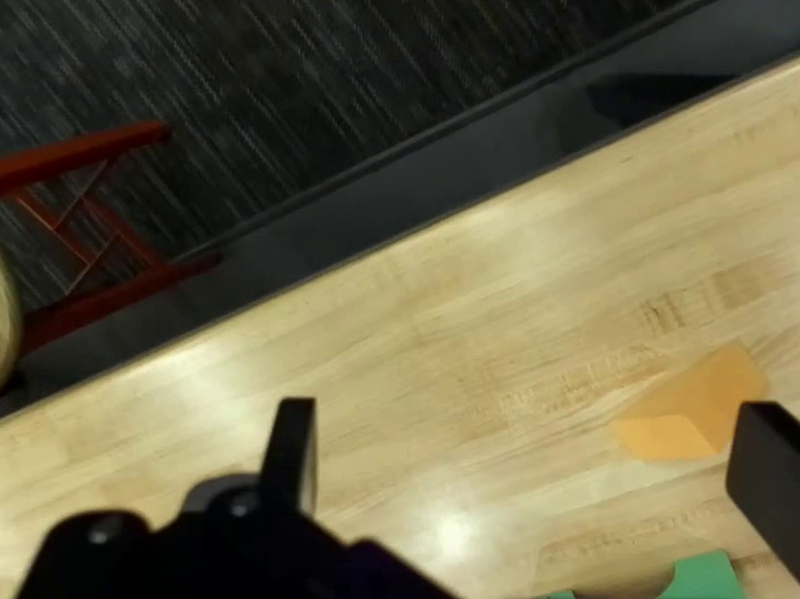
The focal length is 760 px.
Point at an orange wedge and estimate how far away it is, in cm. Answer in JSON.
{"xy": [697, 408], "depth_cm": 48.1}
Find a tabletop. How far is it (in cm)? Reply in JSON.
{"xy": [469, 377], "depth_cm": 54.8}
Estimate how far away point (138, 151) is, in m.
1.562
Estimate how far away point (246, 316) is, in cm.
56.5
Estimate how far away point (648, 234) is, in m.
0.494
